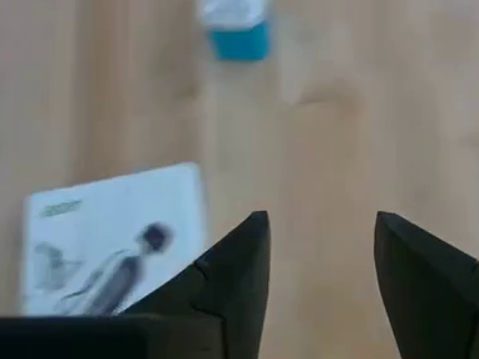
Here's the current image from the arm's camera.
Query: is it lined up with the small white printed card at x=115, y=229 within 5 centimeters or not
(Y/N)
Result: N
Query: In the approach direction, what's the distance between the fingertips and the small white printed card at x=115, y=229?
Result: 3.2 inches
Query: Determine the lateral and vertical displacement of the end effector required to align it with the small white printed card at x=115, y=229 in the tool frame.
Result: left: 3.8 inches / down: 1.7 inches
